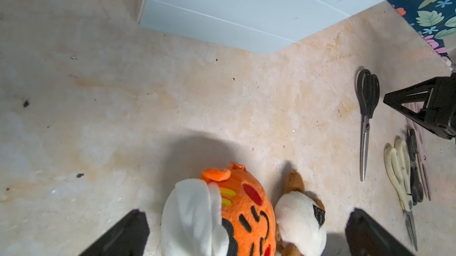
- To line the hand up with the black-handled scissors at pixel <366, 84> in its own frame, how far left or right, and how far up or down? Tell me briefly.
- You'd move 201 mm to the right and 56 mm down.
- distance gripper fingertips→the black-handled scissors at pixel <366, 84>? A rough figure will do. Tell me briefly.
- I'd put it at 345 mm.
